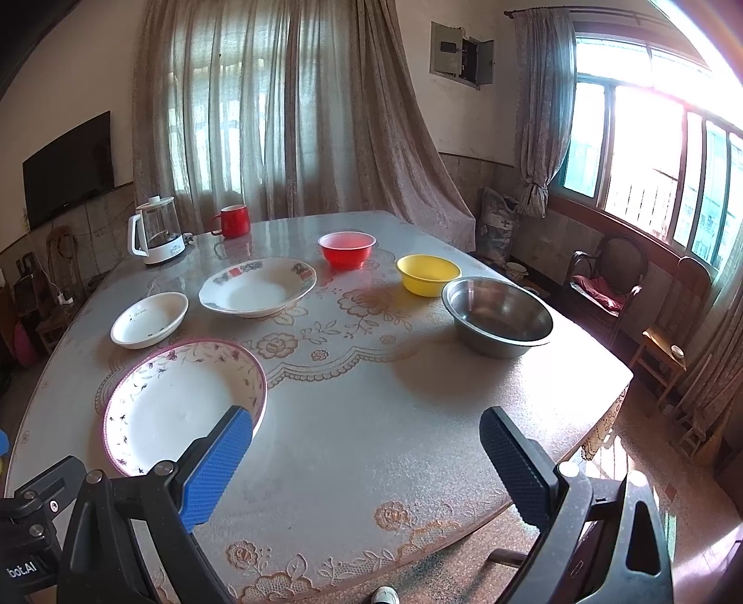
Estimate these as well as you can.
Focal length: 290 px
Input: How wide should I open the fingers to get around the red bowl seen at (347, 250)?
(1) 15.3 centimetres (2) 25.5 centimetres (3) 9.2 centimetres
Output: (3)
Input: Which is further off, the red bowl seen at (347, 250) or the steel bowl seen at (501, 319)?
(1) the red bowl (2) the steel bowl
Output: (1)
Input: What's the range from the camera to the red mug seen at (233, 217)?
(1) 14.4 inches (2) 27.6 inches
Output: (2)
